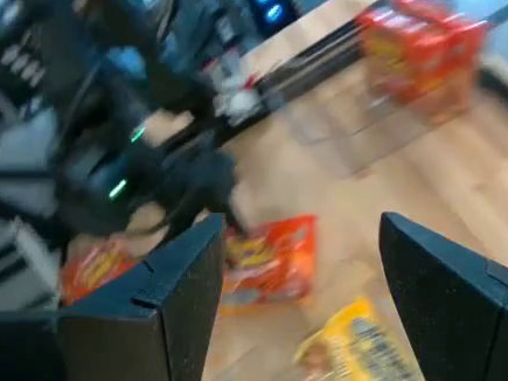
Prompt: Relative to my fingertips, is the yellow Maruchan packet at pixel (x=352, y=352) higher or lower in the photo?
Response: lower

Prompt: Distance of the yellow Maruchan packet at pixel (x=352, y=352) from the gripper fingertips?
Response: about 32.1 cm

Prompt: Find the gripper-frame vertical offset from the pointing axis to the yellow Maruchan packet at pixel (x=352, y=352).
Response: down: 24.8 cm

